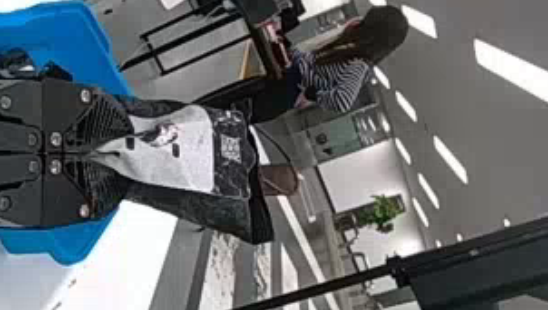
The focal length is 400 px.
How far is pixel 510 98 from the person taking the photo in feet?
12.260

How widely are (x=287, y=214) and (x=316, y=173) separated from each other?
4.692ft

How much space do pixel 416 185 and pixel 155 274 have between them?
657.5 centimetres

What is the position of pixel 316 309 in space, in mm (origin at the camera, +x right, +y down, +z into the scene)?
(562, 2056, 5291)

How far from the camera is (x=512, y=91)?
11.970 ft

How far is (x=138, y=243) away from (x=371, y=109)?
636.6 centimetres

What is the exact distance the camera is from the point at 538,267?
5.434 ft

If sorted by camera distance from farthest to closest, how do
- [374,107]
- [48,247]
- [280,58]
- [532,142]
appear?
[374,107] > [532,142] > [280,58] > [48,247]

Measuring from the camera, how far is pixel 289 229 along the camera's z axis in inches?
218.64

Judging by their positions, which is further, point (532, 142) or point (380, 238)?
point (380, 238)

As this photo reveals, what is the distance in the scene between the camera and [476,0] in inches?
144.01

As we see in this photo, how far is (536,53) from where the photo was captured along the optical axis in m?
3.105

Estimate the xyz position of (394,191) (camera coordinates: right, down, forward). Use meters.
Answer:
(2.018, 0.608, 6.716)

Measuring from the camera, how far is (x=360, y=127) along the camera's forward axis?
6.690 m

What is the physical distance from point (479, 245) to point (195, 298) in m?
1.537

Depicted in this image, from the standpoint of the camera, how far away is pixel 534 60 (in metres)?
3.157

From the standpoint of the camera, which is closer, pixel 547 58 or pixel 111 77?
pixel 111 77

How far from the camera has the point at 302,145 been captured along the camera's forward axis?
268.64 inches

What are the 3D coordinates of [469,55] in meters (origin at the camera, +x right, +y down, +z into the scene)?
(2.049, -1.054, 4.208)

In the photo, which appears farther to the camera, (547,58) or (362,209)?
(362,209)

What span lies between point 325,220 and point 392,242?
3.994 feet

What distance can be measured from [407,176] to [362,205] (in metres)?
0.892

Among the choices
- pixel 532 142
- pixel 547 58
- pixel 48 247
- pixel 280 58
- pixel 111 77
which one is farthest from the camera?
pixel 532 142
